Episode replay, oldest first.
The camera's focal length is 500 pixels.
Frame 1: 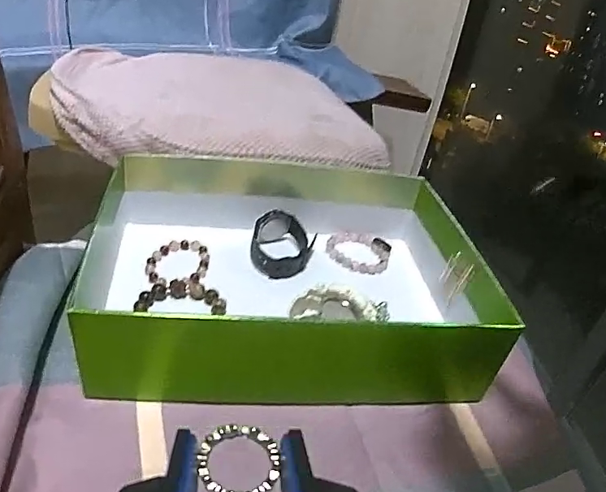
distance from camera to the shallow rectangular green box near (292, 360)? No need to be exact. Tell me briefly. About 0.27 m from the camera.
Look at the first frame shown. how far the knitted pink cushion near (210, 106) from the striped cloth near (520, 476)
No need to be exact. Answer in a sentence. My estimate is 0.44 m.
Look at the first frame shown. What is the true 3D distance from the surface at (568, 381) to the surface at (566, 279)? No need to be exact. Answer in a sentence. It comes to 0.20 m.
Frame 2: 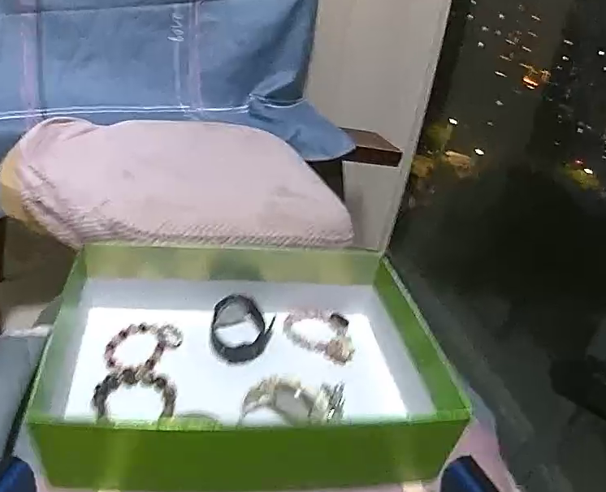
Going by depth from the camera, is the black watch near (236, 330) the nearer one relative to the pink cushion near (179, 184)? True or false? True.
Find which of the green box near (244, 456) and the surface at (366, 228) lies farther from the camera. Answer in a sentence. The surface at (366, 228) is more distant.
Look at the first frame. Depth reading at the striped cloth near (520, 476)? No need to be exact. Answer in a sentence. The camera is 0.28 m from the striped cloth near (520, 476).
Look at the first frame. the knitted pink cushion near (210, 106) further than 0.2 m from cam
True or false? True.
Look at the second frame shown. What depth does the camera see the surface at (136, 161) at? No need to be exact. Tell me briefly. About 0.56 m from the camera.
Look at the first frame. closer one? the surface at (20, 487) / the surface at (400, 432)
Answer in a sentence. The surface at (20, 487) is closer to the camera.
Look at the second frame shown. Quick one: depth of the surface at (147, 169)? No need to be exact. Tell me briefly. 0.54 m from the camera.
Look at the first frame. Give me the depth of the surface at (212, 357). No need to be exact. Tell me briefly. 0.26 m, roughly.
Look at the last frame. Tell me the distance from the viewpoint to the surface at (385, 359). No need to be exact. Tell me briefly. Roughly 0.43 m from the viewpoint.
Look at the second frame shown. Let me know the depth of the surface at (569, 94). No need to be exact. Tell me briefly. 0.85 m from the camera.
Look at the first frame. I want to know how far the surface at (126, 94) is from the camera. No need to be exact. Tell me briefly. Roughly 0.50 m from the viewpoint.
